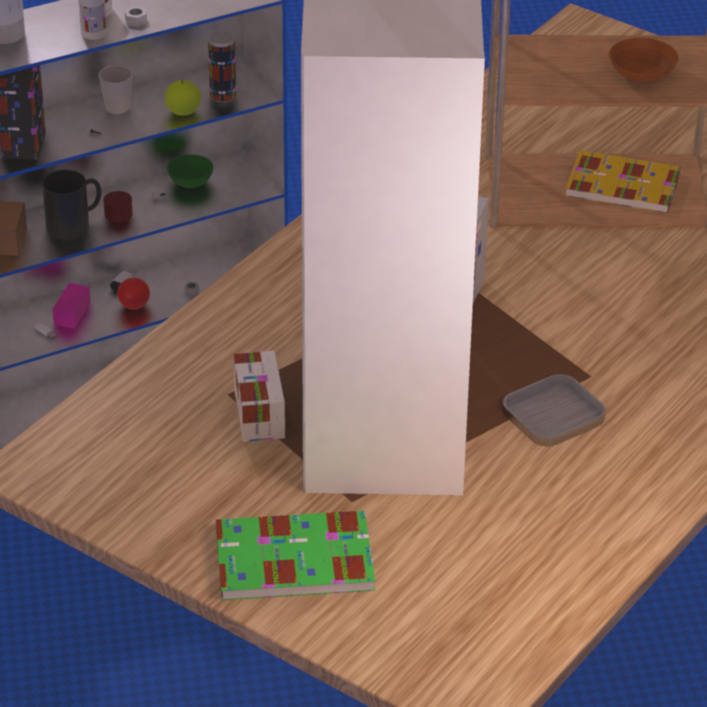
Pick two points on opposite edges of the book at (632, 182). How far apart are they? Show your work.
Physical size ≈ 17.9 cm
Endpoints: (571, 172), (675, 190)
Size in pixels = √((675 - 571)² + (190 - 172)²) = 106 px
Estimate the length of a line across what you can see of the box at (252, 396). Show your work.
Physical size ≈ 7.0 cm
Endpoints: (236, 398), (282, 393)
Size in pixels = √((282 - 236)² + (398 - 393)²) = 46 px
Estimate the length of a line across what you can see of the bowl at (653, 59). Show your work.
Physical size ≈ 11.1 cm
Endpoints: (610, 59), (678, 59)
Size in pixels = 678 - 610 = 68 px
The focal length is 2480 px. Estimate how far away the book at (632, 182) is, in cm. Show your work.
Depth = focal length · physical size / size in pixels = 2480 · 17.9 / 106 = 418.8 cm
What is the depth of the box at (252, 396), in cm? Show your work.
Depth = focal length · physical size / size in pixels = 2480 · 7.0 / 46 = 377.4 cm
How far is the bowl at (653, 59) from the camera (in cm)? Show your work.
Depth = focal length · physical size / size in pixels = 2480 · 11.1 / 68 = 404.8 cm
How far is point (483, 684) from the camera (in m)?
3.350
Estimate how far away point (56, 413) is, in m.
3.781
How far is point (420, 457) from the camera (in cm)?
359.9
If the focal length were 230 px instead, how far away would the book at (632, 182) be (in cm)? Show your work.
Depth = focal length · physical size / size in pixels = 230 · 17.9 / 106 = 38.8 cm
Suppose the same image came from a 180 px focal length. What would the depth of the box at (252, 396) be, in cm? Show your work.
Depth = focal length · physical size / size in pixels = 180 · 7.0 / 46 = 27.4 cm
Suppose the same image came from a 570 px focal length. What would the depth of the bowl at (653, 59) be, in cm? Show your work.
Depth = focal length · physical size / size in pixels = 570 · 11.1 / 68 = 93.0 cm
